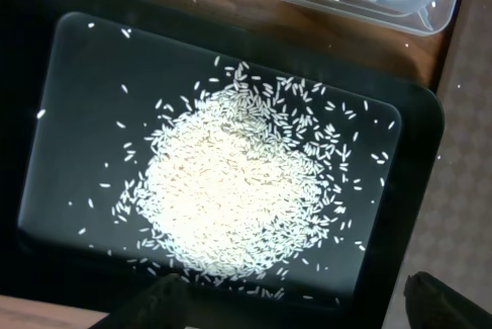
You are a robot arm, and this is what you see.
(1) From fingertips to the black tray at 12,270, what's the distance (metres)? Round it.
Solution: 0.21 m
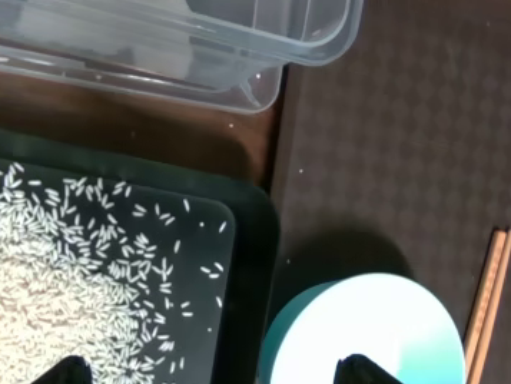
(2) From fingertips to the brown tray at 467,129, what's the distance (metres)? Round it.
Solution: 0.30 m
